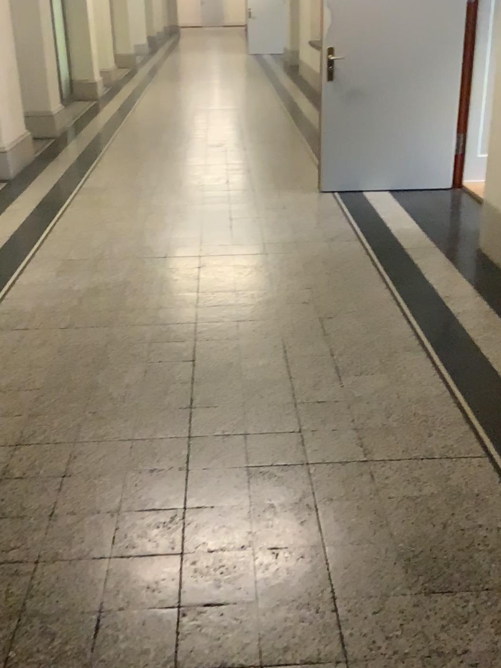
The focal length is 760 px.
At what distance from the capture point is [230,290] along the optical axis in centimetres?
400

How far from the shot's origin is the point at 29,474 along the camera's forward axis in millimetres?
2557

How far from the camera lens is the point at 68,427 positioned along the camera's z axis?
9.25 ft

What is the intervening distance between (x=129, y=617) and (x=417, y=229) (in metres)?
3.51

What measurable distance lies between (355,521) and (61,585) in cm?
85

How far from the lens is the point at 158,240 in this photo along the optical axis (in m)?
4.75

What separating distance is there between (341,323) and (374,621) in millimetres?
1820

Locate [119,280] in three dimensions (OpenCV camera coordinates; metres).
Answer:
(-0.72, -0.30, 4.17)

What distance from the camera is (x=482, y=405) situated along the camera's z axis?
9.48 feet

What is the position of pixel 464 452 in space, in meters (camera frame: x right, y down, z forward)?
(0.72, 0.40, 2.62)

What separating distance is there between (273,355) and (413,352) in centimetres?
61

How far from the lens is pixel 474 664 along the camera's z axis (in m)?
1.83

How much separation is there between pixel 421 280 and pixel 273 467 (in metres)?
1.87

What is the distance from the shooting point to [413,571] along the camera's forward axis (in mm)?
2110

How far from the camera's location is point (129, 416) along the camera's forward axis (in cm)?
288

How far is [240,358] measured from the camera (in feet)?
10.8

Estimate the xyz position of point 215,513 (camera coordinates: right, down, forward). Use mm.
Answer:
(-104, 541, 2352)
